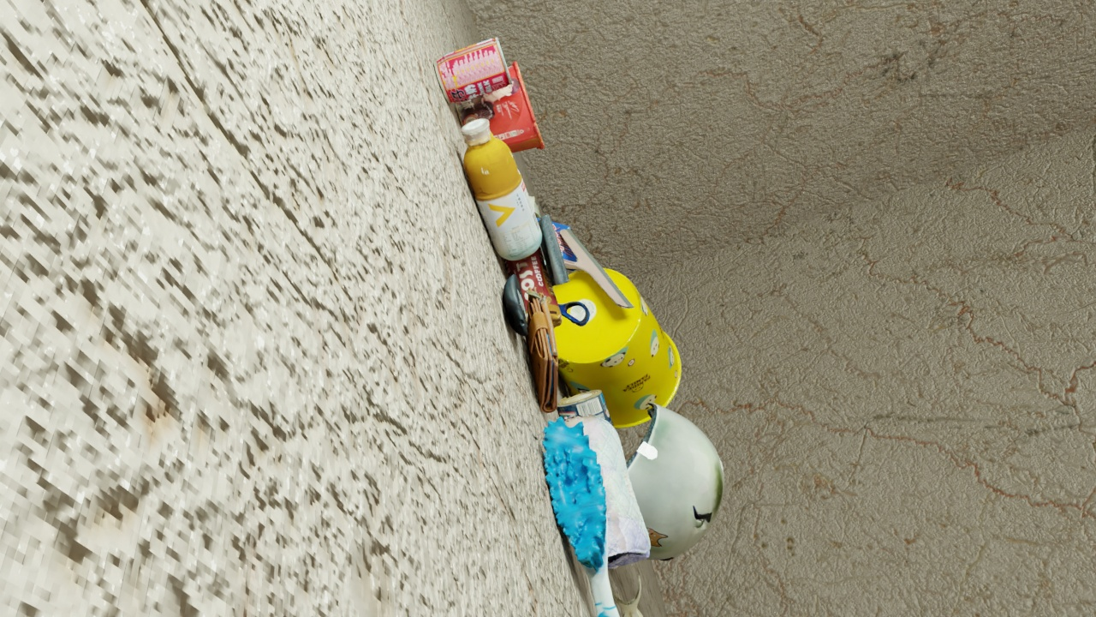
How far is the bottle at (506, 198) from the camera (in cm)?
102.7
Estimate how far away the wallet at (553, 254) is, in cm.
111.6
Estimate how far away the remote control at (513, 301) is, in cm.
96.6
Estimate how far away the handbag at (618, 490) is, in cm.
105.3
